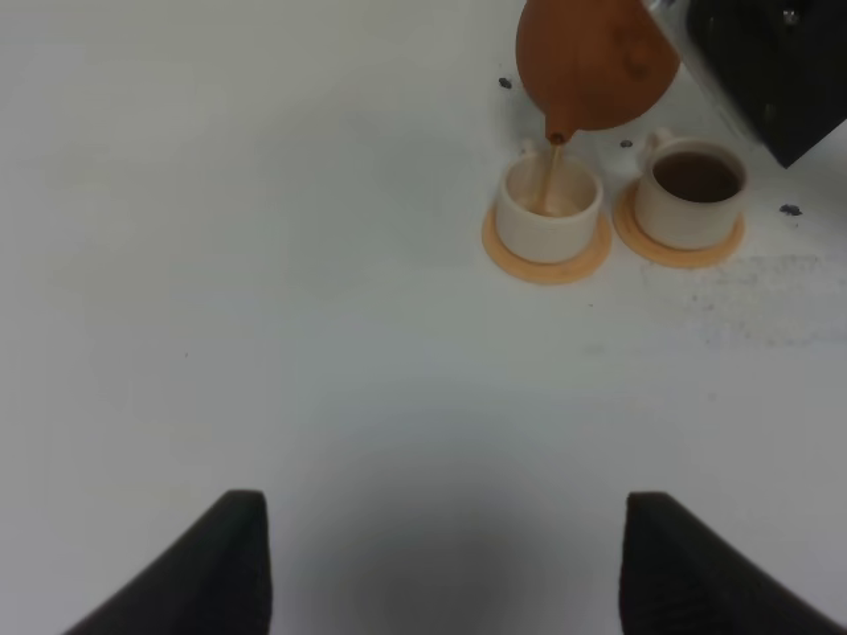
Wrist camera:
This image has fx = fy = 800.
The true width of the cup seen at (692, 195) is 5.5cm.
